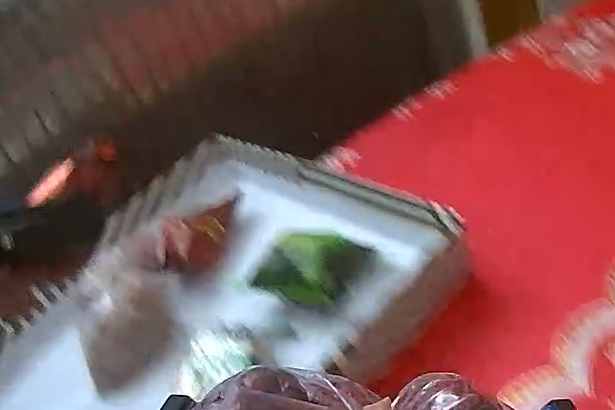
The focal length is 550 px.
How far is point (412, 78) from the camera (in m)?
0.681
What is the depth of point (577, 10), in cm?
47.7
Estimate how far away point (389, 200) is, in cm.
28.3
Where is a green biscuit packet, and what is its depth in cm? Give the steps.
Position in the image: (313, 271)
Endpoints: (270, 250), (351, 283)
Apparent size = √((351 − 270)² + (283 − 250)²) = 87 px
True size ≈ 4.5 cm
Depth = focal length × true size / apparent size = 550 × 4.5 / 87 = 28.4 cm
